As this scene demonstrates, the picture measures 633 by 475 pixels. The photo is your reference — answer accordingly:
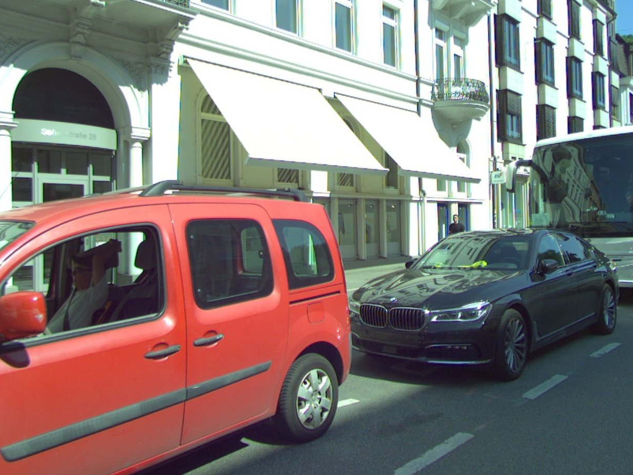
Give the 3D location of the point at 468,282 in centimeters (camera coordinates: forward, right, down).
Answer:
(548, 155, 44)

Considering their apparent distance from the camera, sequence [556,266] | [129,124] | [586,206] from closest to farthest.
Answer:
1. [556,266]
2. [129,124]
3. [586,206]

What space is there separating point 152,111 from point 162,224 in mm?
8400

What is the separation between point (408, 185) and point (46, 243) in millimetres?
16104

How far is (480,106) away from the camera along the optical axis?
19.2m

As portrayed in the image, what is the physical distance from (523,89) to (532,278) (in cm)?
2097

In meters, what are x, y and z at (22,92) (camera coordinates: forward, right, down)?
(9.37, -5.61, -2.65)

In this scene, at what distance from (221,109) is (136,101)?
1.85 metres

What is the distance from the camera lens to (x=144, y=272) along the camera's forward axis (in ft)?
15.0

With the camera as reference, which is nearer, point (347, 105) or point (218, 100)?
point (218, 100)

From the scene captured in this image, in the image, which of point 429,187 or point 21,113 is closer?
point 21,113

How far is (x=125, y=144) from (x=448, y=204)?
515 inches

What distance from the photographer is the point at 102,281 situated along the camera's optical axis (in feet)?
11.9

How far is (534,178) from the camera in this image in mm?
11513

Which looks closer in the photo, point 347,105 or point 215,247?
point 215,247

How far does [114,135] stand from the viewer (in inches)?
415

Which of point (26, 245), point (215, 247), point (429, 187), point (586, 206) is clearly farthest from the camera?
point (429, 187)

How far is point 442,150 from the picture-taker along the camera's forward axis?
1635 cm

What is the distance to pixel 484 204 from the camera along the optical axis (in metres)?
21.9

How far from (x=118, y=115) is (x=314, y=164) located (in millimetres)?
4308

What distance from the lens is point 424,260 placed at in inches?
280

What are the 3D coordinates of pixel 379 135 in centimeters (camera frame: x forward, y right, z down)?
(1413, 170, -268)

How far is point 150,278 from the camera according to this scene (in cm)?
453
